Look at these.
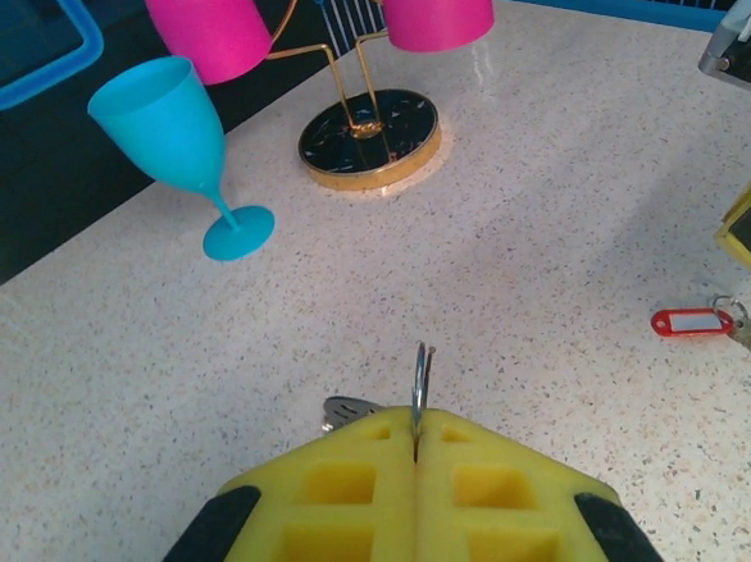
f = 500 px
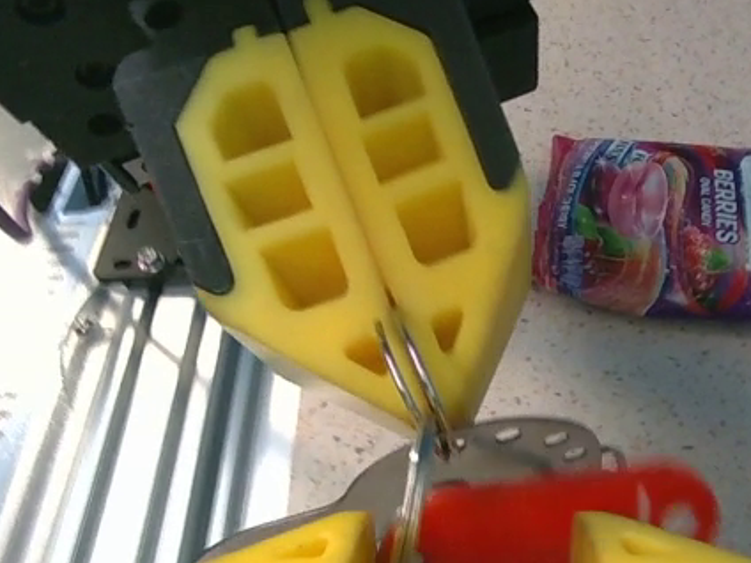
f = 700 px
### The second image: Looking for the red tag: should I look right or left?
right

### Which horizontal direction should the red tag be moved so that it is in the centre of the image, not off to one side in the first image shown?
left

